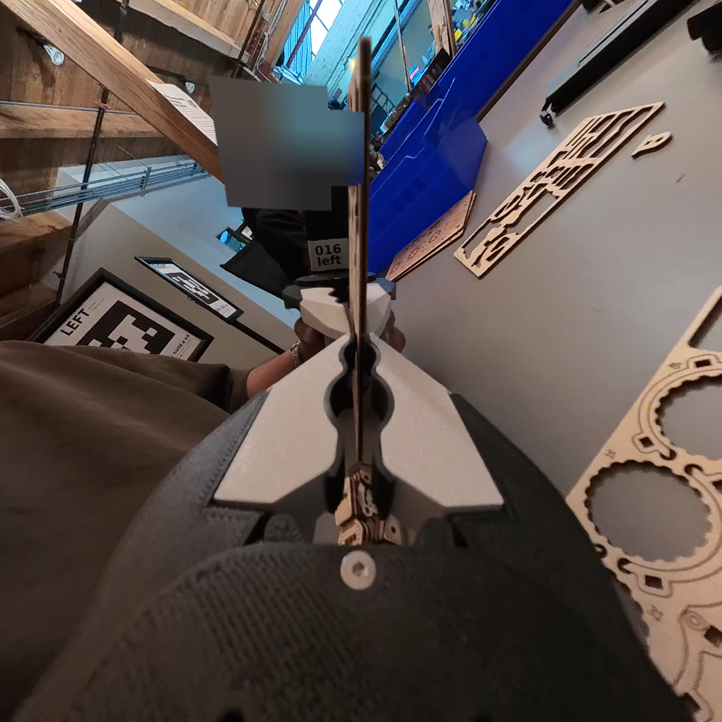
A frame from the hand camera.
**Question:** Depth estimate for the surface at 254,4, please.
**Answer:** Around 452.9cm

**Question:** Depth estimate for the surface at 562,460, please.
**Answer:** Around 13.9cm

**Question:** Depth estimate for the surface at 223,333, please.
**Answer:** Around 404.2cm

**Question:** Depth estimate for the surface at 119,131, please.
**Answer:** Around 348.2cm

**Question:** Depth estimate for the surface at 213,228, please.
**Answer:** Around 468.6cm

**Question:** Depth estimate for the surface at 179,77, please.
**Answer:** Around 404.3cm

